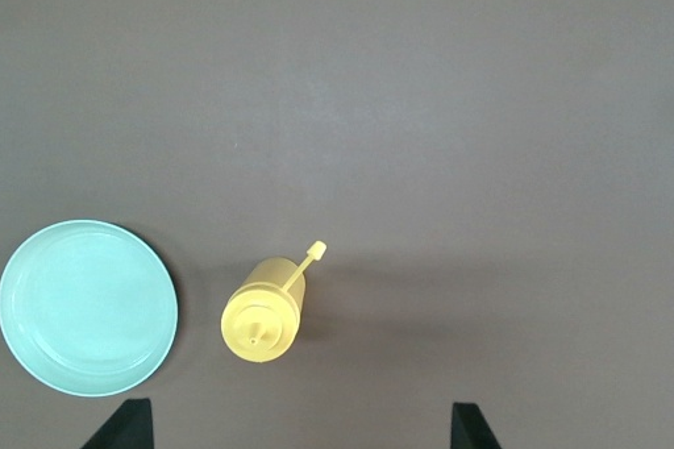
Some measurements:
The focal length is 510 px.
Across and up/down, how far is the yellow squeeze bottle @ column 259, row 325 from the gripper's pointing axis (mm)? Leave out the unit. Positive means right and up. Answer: (-51, -46)
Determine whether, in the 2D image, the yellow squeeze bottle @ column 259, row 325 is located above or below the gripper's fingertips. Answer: above
